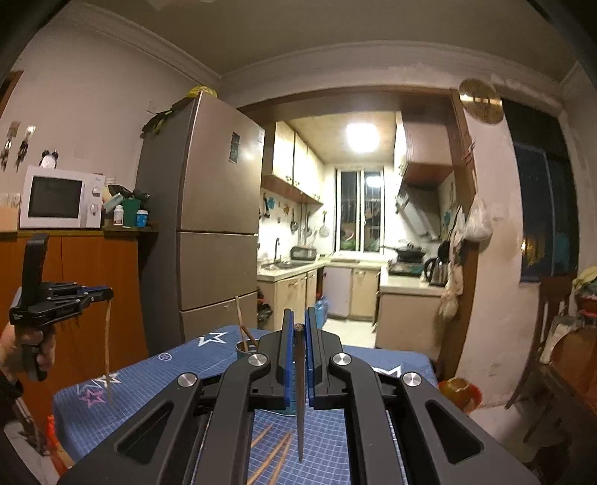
The camera's distance to point (304, 139) comes out to 2.616 metres.
From the viewpoint of this photo, point (186, 364) is 0.547 metres away.
Comparing point (124, 361) and point (267, 116), the smaller distance from the camera belongs to point (124, 361).
The direct distance between point (304, 139) and point (267, 116) works out to 1.084 metres.
